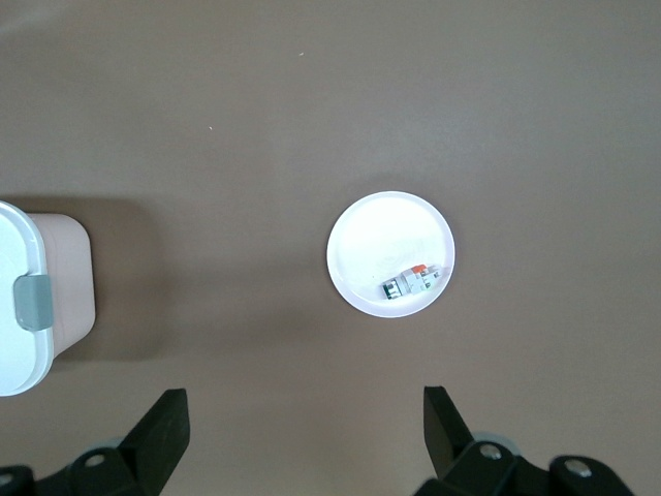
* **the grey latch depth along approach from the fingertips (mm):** 296
